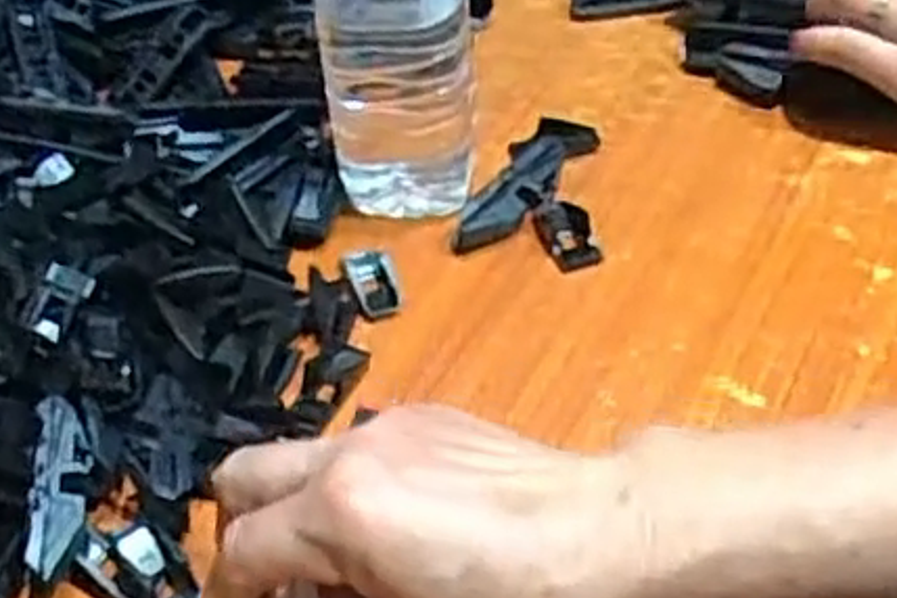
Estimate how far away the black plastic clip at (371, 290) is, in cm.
53.3
